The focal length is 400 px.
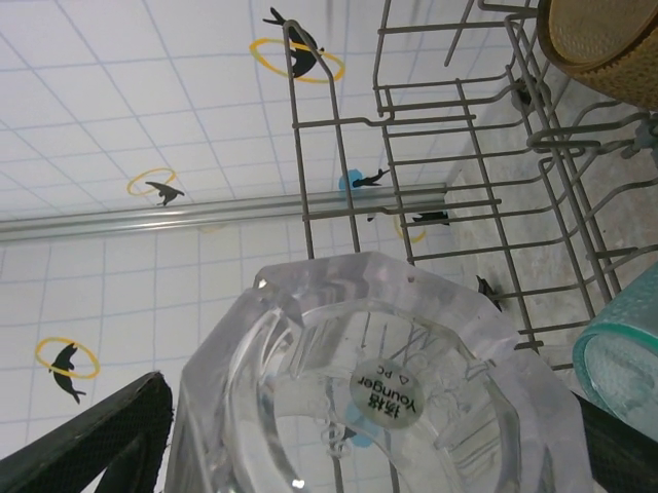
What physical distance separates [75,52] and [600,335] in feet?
1.61

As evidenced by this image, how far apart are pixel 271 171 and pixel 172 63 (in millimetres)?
247

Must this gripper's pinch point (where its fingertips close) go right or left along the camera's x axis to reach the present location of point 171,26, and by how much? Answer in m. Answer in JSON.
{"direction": "left", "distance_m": 0.156}

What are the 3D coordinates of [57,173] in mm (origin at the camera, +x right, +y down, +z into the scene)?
(-405, -109, 584)

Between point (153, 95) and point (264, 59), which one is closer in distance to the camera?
point (264, 59)

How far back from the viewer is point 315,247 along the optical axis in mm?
736

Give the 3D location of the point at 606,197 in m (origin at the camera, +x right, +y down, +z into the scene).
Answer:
(0.218, -0.039, 0.318)

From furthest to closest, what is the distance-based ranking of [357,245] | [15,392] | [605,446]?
[15,392], [357,245], [605,446]

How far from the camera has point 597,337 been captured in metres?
0.15

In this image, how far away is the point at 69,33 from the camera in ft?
1.23

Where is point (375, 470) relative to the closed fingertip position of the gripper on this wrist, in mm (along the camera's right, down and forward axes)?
(65, 314, 527)

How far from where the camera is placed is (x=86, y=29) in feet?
1.22

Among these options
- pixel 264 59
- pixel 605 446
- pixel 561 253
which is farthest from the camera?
pixel 264 59

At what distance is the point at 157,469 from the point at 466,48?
1.583 feet

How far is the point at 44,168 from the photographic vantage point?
573mm

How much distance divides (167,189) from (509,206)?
521mm

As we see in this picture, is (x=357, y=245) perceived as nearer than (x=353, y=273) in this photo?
No

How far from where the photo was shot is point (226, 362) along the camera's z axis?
0.244 feet

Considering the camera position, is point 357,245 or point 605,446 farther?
point 357,245

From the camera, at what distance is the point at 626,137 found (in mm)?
291

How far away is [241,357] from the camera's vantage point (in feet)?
0.25

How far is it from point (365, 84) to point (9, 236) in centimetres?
66.7

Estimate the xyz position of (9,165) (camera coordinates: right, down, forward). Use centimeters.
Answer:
(-45.2, -11.4, 55.6)

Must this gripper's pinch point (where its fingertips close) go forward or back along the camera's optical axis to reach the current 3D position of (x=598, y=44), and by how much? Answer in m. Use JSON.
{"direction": "forward", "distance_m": 0.030}

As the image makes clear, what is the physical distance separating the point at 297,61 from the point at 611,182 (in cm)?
32.4

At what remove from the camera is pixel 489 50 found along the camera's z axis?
0.45m

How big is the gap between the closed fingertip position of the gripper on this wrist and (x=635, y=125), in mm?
305
